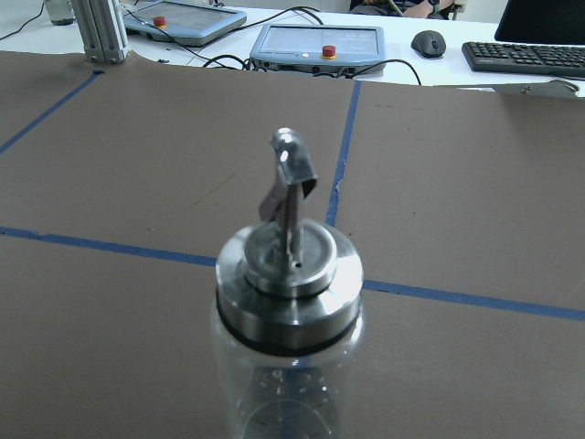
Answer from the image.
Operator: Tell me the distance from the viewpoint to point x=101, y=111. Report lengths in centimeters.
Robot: I'd estimate 56.9 centimeters.
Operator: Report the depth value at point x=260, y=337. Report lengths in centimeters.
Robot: Roughly 13.5 centimeters.
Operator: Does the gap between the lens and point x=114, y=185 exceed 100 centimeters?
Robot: nope
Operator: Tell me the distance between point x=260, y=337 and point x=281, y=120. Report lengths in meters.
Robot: About 0.456 meters.
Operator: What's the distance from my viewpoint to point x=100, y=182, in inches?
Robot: I'd say 17.8 inches.
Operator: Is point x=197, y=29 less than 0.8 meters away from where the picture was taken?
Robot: nope
